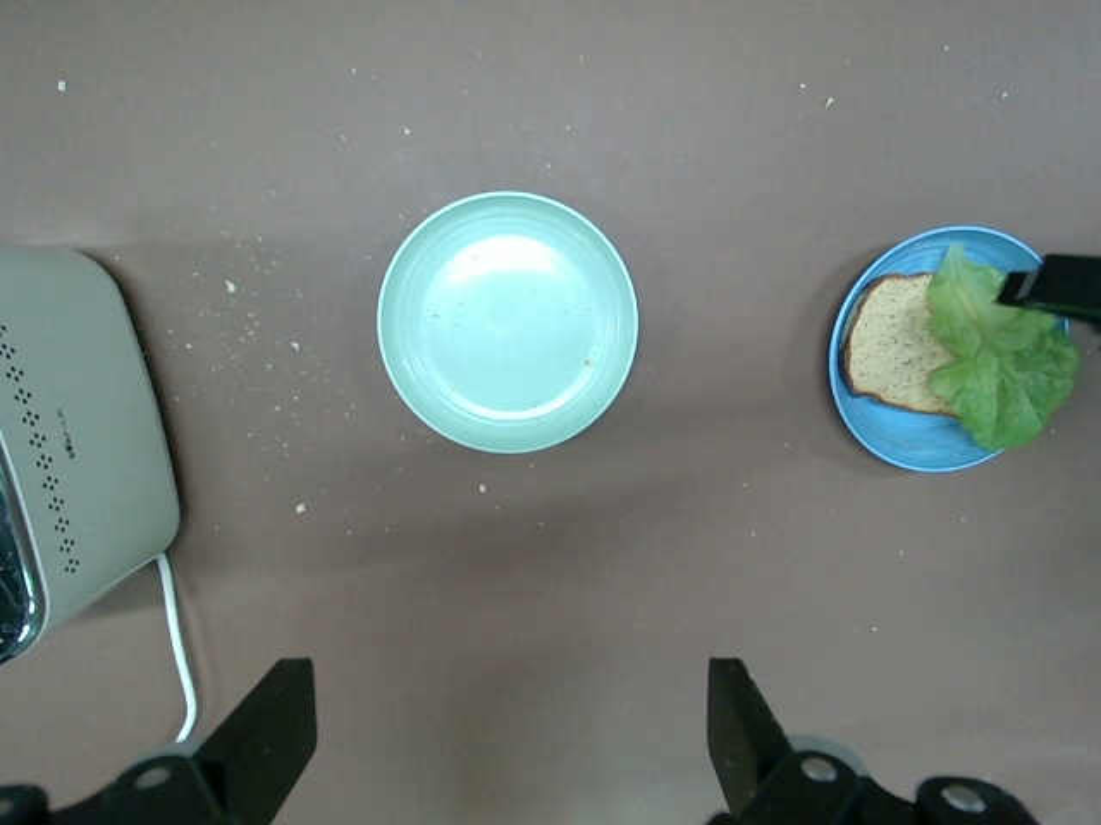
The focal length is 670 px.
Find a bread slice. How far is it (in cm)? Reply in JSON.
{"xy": [891, 348], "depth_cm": 53.1}
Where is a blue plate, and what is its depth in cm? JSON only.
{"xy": [922, 442], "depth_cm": 55.8}
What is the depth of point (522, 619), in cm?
57.9
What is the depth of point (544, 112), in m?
0.502
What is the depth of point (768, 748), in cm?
11.4
